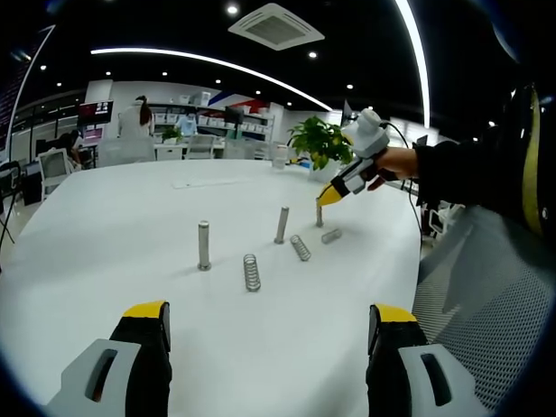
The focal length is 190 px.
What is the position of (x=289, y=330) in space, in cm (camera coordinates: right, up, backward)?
(1.0, -10.8, -14.5)

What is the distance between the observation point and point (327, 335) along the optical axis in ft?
0.47

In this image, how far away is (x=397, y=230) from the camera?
45.7 centimetres

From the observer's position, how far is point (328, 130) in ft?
2.77

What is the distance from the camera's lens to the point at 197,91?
183.36 inches

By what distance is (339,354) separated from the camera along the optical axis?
0.12m

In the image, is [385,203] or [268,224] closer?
[268,224]

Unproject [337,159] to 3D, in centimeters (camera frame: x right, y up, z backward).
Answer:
(29.0, 24.4, -89.1)

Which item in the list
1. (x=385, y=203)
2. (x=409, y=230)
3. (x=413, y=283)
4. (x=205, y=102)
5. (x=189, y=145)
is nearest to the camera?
(x=413, y=283)

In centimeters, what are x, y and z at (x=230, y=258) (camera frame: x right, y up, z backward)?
(-6.1, -6.4, -23.6)

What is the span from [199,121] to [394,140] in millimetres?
5665

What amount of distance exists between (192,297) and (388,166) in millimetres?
351

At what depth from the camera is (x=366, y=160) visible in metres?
0.30

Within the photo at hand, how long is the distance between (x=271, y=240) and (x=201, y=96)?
5855 millimetres

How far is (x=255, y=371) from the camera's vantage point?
102 millimetres

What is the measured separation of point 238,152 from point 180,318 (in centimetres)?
331.6

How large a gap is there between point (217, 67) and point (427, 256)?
5694mm

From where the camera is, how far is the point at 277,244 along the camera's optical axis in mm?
293

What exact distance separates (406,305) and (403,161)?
9.37 inches

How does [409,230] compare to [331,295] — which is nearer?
[331,295]

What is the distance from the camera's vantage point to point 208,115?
4943mm

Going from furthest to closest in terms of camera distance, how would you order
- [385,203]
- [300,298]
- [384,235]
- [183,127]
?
[183,127]
[385,203]
[384,235]
[300,298]

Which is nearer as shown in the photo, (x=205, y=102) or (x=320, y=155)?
(x=320, y=155)
